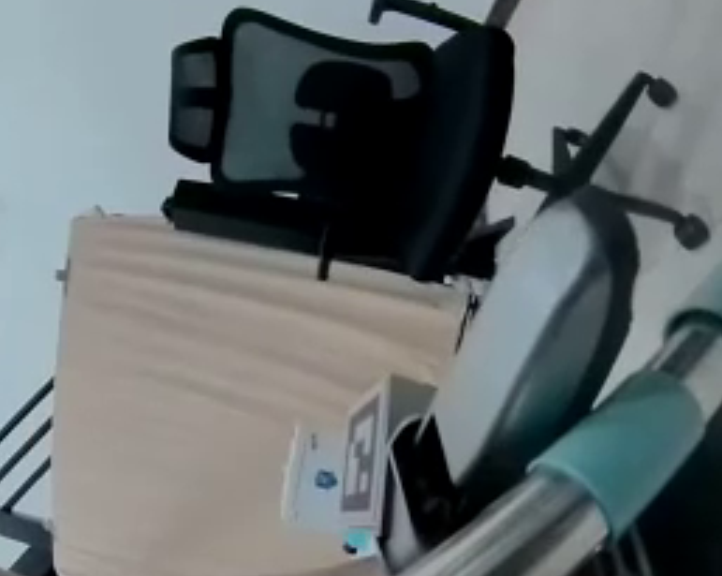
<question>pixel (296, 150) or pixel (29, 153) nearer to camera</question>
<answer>pixel (296, 150)</answer>
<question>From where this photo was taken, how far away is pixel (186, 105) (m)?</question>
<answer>1.23 meters</answer>
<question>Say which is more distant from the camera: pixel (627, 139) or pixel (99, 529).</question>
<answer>pixel (99, 529)</answer>
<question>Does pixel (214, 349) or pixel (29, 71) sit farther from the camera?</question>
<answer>pixel (29, 71)</answer>
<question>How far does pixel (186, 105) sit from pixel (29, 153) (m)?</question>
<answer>3.07 meters</answer>
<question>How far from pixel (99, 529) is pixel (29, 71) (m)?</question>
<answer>3.19 meters</answer>
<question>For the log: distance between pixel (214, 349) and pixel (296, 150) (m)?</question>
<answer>0.92 meters</answer>
